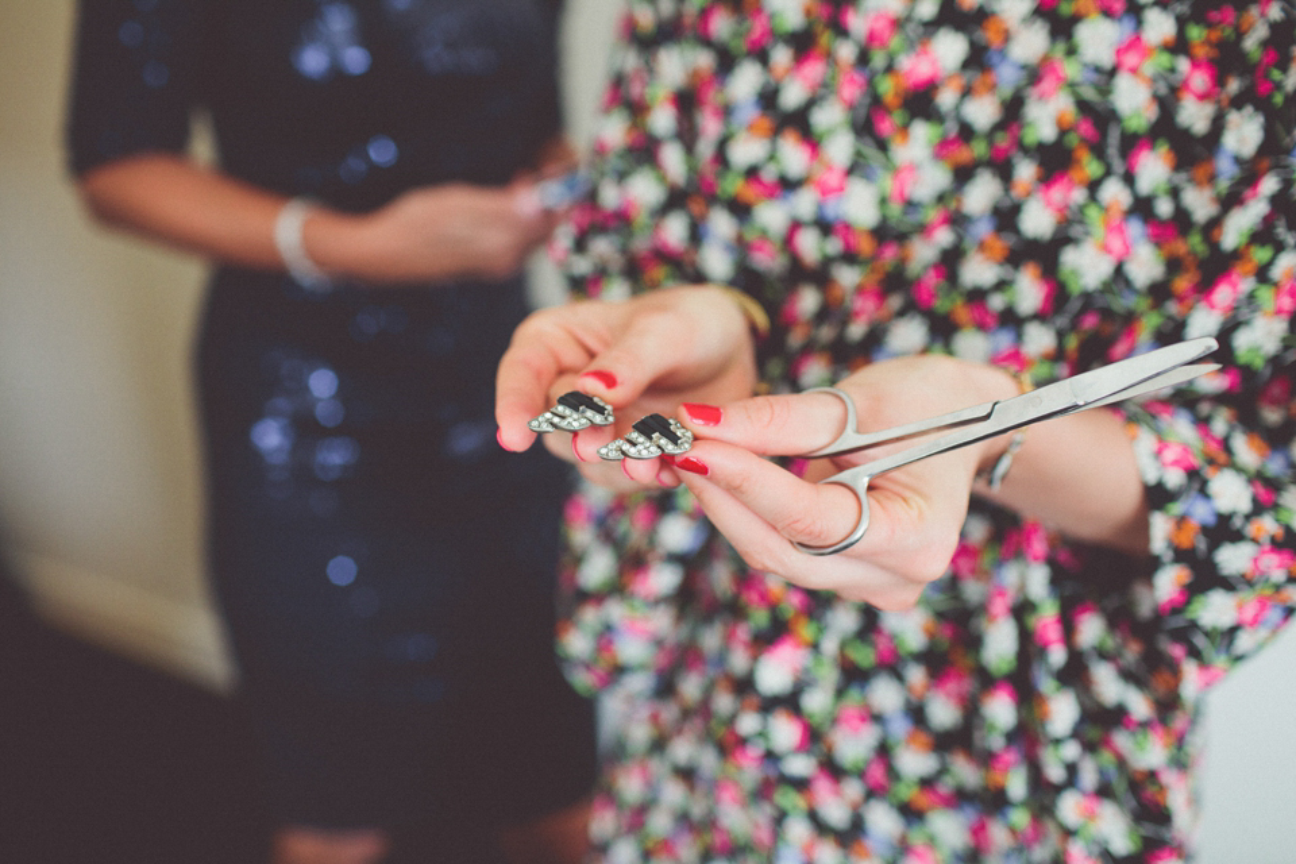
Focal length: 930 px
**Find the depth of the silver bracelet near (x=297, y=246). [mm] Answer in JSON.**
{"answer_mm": 572}

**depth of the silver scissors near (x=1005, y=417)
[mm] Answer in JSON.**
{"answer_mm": 290}

